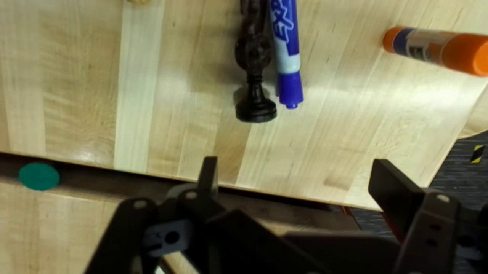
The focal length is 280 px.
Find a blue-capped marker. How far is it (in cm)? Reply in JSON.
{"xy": [288, 57], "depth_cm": 19.0}
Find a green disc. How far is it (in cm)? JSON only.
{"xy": [38, 176], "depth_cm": 22.6}
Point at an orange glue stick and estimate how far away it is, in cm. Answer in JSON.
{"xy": [434, 49], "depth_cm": 15.8}
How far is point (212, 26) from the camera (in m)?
0.193
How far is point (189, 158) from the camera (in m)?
0.235
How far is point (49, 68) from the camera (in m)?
0.197
